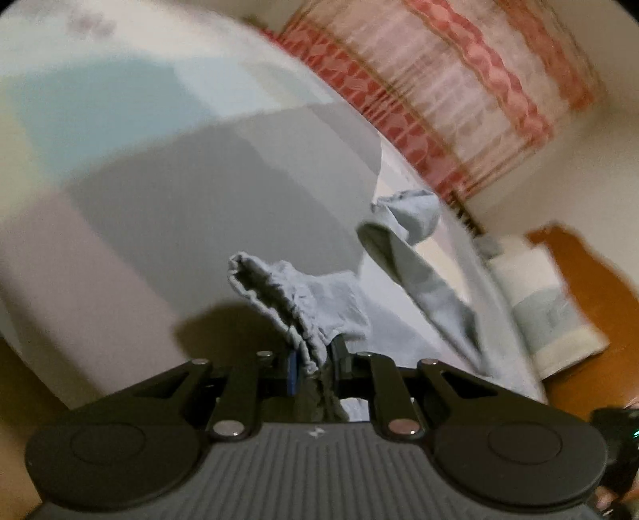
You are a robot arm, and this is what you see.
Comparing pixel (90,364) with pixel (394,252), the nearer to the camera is pixel (90,364).
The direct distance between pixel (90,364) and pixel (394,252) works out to 31.1 centimeters.
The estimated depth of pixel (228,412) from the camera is 6.5 centimeters.
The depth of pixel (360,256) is 33.6 centimeters.
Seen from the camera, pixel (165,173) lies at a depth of 19.8 centimeters.
